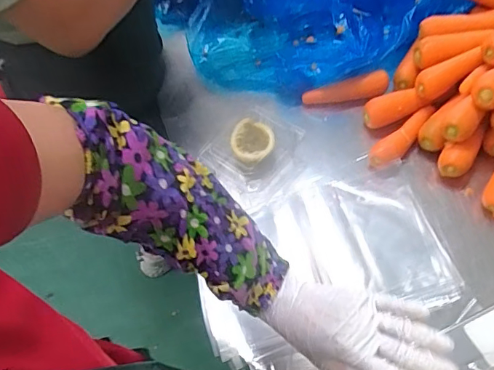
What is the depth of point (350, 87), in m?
0.835
